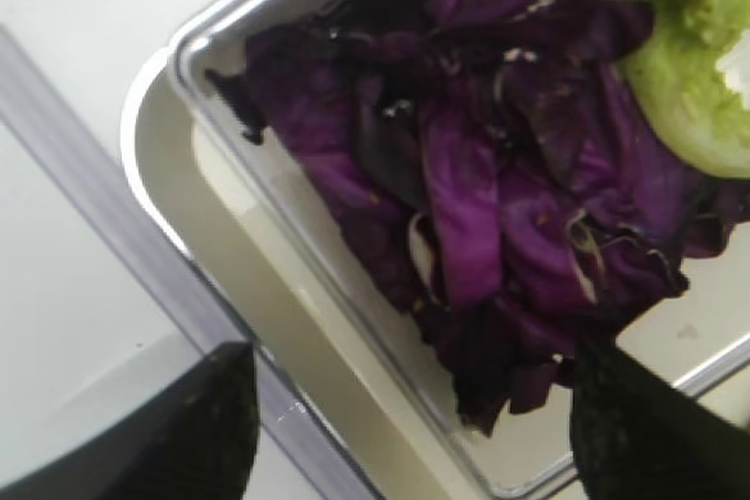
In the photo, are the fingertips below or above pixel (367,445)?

above

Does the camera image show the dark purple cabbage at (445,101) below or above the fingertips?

above

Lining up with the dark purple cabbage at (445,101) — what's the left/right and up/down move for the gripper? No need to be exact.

right: 1 centimetre, up: 5 centimetres

